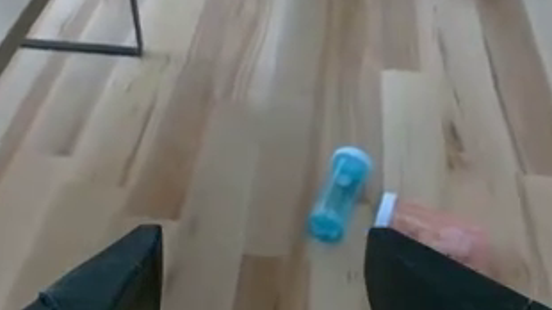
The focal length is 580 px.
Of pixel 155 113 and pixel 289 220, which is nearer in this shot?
pixel 289 220

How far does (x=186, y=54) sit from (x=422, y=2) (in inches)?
9.07

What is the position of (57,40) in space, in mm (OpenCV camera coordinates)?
(-198, -104, 506)

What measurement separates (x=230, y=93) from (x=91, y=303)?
0.40m

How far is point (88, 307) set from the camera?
2.74 inches

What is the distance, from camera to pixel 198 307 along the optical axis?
13.16 inches

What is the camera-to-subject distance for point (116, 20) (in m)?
0.53

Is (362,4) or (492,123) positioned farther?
(362,4)

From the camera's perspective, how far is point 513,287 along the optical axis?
0.35m

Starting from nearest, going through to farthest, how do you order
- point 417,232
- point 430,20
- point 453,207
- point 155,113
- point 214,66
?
1. point 417,232
2. point 453,207
3. point 155,113
4. point 214,66
5. point 430,20

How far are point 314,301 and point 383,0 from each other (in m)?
0.33

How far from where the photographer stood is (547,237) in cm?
37.7

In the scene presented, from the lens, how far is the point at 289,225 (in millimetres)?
376

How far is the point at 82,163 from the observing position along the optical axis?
1.332 ft

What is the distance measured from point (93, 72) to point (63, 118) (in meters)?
0.06

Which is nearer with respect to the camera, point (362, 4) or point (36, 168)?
point (36, 168)

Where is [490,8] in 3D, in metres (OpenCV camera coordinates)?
(0.197, -0.136, 0.552)

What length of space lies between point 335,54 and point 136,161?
0.20m

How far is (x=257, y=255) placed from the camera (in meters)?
0.36

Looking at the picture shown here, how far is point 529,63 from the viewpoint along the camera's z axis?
497mm

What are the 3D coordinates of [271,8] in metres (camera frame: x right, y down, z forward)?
(-0.005, -0.138, 0.545)

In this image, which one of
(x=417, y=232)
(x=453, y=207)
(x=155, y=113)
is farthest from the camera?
(x=155, y=113)

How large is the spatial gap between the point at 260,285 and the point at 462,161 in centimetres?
17.4
